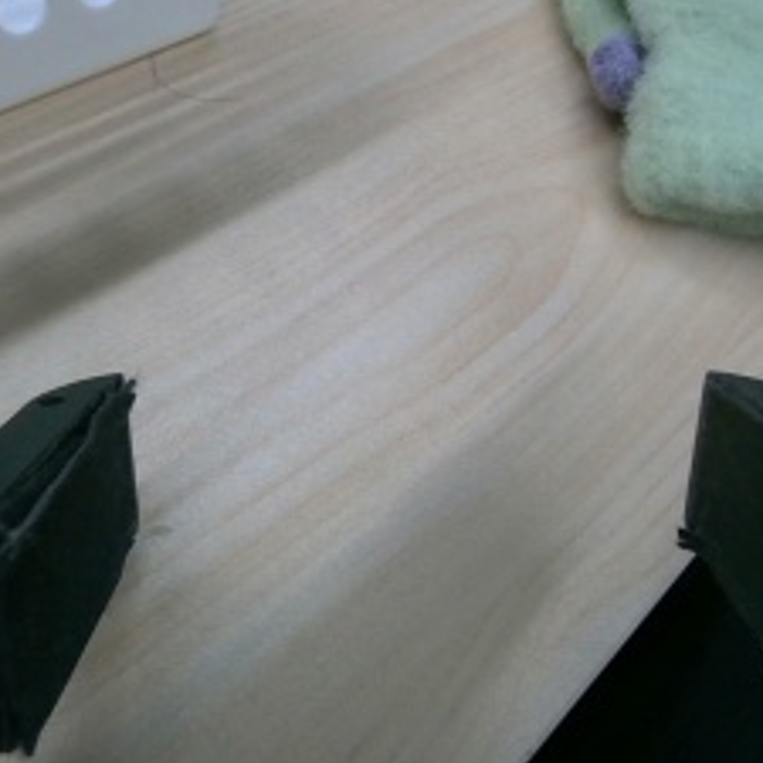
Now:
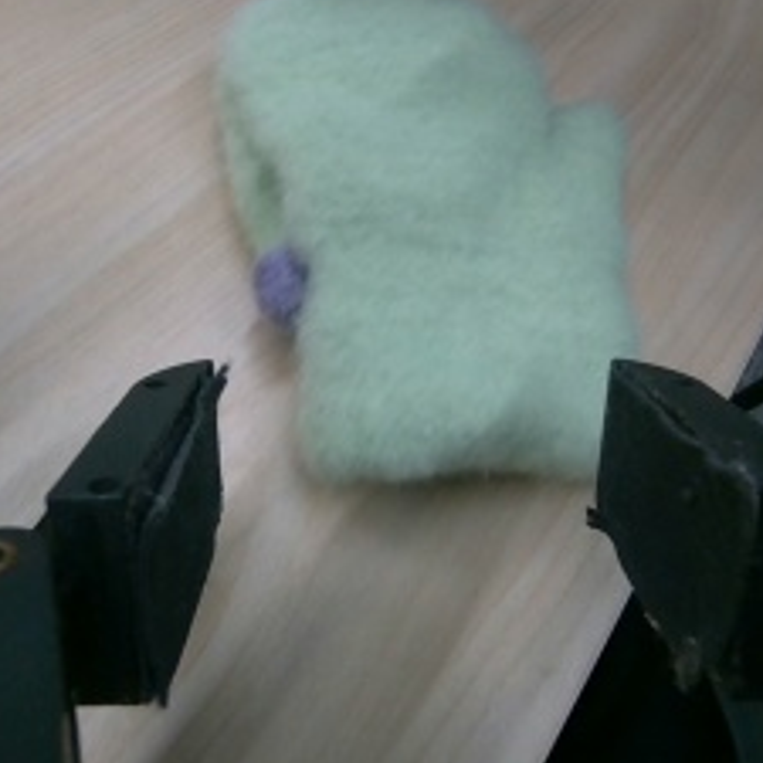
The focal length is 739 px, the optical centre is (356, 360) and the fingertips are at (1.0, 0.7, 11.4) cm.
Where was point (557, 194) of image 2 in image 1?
out of view
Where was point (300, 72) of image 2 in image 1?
out of view
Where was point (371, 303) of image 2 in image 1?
[703, 75]
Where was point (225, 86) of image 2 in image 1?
out of view
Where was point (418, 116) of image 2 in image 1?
out of view
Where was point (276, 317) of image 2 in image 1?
[614, 85]
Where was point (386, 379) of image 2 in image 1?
[713, 127]
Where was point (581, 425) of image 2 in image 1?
out of view
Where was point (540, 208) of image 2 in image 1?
out of view
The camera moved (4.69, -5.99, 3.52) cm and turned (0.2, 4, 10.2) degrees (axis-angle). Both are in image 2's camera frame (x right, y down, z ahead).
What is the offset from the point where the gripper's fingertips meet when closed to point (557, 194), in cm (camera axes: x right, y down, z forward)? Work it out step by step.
Match in image 1: out of view, so can't triangulate
Depth by eye: about 14.1 cm
Right of the camera = (x - centre x) * depth / focal length = (557 - 356) * 14.1 / 739 = 3.8 cm
Down from the camera = (y - centre y) * depth / focal length = (194 - 360) * 14.1 / 739 = -3.2 cm
Offset = (right, down, depth) - fingertips = (3.8, -3.2, 14.1) - (1.0, 0.7, 11.4) = (2.8, -3.9, 2.7) cm
Between the fingers? no
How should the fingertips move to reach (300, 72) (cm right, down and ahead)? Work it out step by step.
Match in image 1: out of view, so can't triangulate
Depth by eye: about 14.2 cm
Right of the camera = (x - centre x) * depth / focal length = (300 - 356) * 14.2 / 739 = -1.1 cm
Down from the camera = (y - centre y) * depth / focal length = (72 - 360) * 14.2 / 739 = -5.5 cm
Offset = (right, down, depth) - fingertips = (-1.1, -5.5, 14.2) - (1.0, 0.7, 11.4) = (-2.1, -6.2, 2.8) cm
Between the fingers? no
